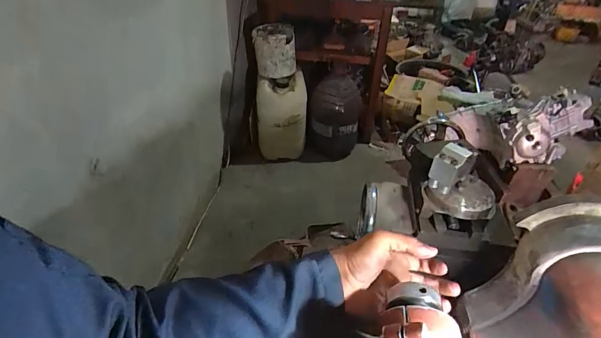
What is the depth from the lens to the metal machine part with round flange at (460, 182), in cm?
57.5
